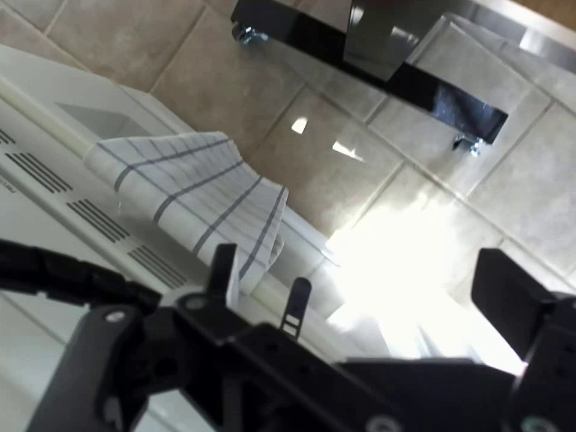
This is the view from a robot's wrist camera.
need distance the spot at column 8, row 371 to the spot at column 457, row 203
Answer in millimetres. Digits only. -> 817
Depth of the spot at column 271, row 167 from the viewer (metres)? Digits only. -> 0.876
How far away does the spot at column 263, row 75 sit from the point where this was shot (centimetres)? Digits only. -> 86.2
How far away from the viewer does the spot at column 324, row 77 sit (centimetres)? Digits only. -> 85.3
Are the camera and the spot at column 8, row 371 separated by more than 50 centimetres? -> No.
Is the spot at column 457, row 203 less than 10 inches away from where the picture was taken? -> No.
